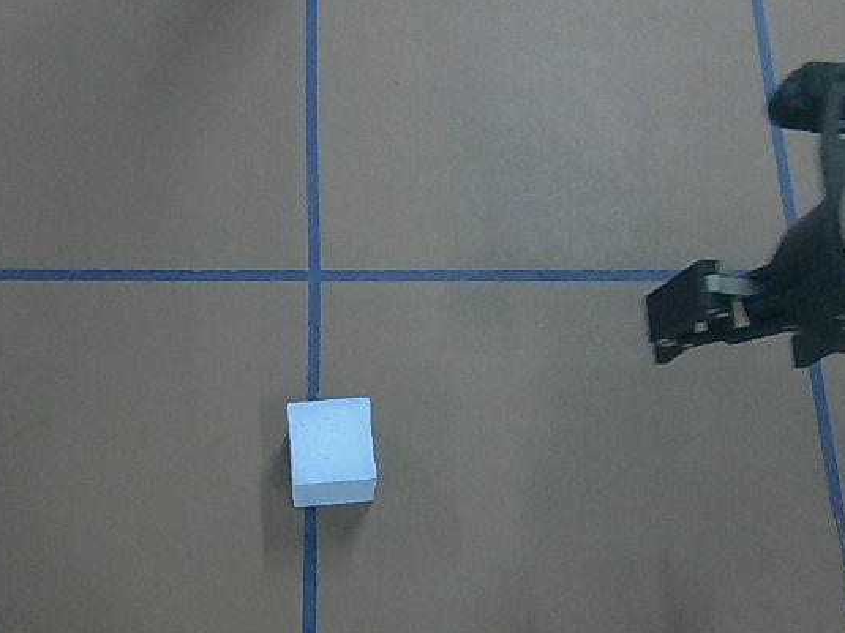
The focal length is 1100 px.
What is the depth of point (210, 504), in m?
0.827
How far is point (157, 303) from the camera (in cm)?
88.9
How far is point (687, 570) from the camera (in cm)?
81.9
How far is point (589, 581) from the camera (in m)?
0.816
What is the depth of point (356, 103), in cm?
95.9
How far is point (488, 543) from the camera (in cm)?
82.0
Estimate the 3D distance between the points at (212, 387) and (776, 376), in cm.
44.2
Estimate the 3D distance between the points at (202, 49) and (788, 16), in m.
0.525
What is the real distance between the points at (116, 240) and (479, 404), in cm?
32.6
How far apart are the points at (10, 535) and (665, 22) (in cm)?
71.4
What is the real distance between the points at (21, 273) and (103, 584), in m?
0.267
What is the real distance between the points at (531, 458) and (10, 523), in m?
0.397
